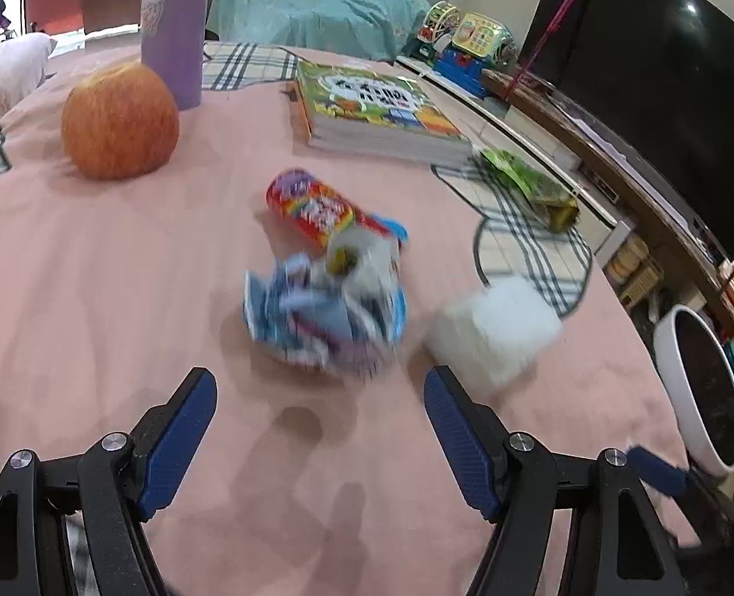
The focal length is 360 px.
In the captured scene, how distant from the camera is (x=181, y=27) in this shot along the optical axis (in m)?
0.21

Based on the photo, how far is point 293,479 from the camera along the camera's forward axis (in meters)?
0.13

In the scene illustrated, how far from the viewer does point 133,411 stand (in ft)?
0.40

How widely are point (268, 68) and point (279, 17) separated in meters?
1.18

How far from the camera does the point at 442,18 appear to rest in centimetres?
119.0

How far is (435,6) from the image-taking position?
46.78 inches

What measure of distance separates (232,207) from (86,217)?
9.9 cm

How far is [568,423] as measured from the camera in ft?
0.61

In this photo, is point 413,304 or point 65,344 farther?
point 413,304

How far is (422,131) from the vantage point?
11.80 inches

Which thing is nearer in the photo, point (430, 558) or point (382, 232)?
point (430, 558)

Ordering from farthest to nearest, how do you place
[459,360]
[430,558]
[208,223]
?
[208,223] > [459,360] > [430,558]

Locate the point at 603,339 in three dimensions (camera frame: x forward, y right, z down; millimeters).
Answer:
(243, 194, 36)

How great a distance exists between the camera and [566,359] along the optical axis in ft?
0.72

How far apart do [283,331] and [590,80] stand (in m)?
1.43

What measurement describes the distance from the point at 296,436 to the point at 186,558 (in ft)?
0.24

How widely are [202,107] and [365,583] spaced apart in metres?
0.38

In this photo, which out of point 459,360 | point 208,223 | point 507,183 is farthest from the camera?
point 507,183

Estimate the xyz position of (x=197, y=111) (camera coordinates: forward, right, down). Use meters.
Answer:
(0.276, -0.156, -0.177)

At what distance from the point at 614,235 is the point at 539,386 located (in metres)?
1.02

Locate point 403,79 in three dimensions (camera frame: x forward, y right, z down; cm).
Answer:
(40.7, 5.7, -28.6)

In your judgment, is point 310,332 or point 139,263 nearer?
point 310,332

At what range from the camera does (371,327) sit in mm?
137
